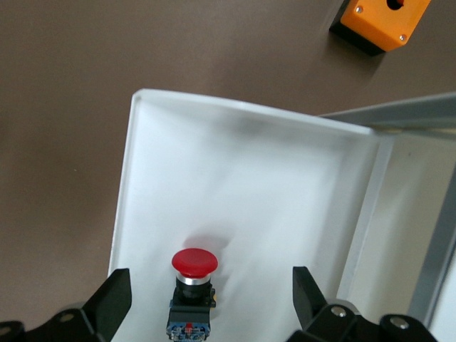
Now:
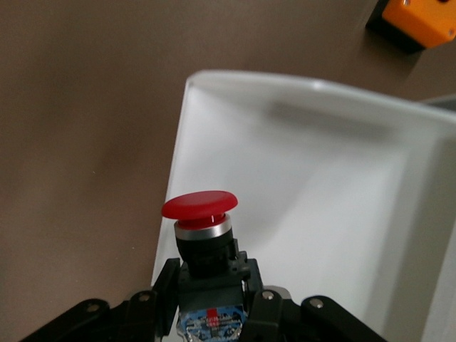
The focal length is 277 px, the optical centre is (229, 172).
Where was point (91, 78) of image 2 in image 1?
[68, 84]
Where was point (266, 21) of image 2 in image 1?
[233, 26]
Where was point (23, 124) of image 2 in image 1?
[8, 127]
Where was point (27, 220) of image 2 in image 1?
[16, 214]
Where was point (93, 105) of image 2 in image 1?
[72, 109]
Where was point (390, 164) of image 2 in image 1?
[328, 167]
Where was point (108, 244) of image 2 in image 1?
[90, 236]
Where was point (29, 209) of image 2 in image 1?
[17, 204]
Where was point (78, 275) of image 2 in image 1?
[64, 263]
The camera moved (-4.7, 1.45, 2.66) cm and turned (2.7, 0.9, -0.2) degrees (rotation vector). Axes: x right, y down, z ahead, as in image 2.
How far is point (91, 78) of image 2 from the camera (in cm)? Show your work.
Same point in image 1: (68, 84)
Lens distortion: small
Corrected for the turn = (68, 84) rotated by (-2.7, -0.9, 0.2) degrees = (65, 97)
Disparity in x = 65 - 91 = -26 px
Pixels from centre = 65 - 229 = -164 px
Depth = (focal length * move right - pixels from centre * move ahead) / disparity = (277 * (-4.7) - (-164) * 2.66) / (-26) = (-1301.9 - (-436.24)) / (-26) = -865.66 / (-26) = 33.3 cm
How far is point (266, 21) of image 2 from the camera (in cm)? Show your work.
Same point in image 1: (233, 26)
Lens distortion: small
Corrected for the turn = (233, 26) rotated by (-2.7, -0.9, 0.2) degrees = (229, 42)
Disparity in x = 229 - 266 = -37 px
Pixels from centre = 229 - 229 = 0 px
Depth = (focal length * move right - pixels from centre * move ahead) / disparity = (277 * (-4.7) - 0 * 2.66) / (-37) = (-1301.9 - 0) / (-37) = -1301.9 / (-37) = 35.2 cm
